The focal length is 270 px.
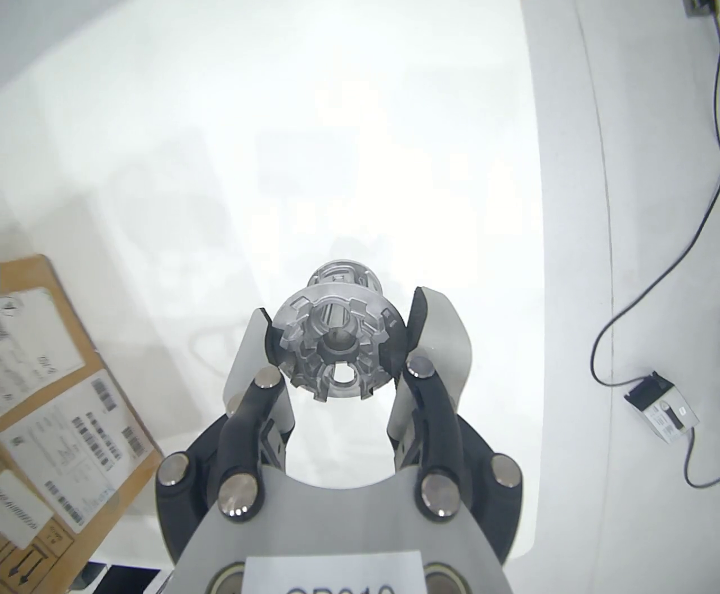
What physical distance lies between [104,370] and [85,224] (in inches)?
5.34

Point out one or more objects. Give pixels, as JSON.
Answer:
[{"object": "small adapter", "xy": [664, 412]}, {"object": "black cable", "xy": [638, 300]}]

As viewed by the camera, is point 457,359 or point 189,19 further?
point 189,19

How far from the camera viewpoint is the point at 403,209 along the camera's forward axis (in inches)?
7.39

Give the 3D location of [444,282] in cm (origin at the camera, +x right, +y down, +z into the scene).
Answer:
(7.3, -1.5, 20.3)

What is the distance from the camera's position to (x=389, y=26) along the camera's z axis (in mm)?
151

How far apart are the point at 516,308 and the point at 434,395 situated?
0.170 metres

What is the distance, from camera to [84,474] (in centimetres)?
21.7

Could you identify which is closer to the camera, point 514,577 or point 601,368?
point 601,368

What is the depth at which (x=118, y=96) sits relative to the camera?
0.175m

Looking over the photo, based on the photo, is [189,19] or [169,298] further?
[169,298]

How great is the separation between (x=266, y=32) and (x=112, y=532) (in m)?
0.583

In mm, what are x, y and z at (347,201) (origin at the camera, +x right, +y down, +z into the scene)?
(1, -71, 189)

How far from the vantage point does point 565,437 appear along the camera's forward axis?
819 millimetres

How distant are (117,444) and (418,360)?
0.309 metres

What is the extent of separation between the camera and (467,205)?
0.600 ft

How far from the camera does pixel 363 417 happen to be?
0.837 ft

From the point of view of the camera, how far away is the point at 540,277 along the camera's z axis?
7.66 inches
